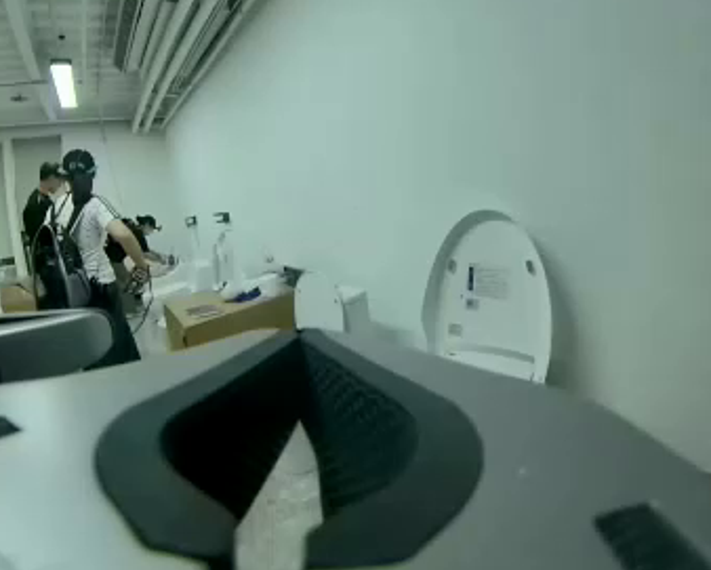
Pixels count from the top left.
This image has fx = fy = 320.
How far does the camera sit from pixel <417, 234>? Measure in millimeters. 1322 mm
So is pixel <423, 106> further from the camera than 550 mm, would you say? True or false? True
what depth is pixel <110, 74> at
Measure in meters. 2.377 m
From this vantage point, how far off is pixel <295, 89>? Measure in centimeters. 153.5 cm
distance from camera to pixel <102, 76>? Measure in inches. 92.5 in
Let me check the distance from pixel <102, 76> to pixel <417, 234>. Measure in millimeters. 3867 mm
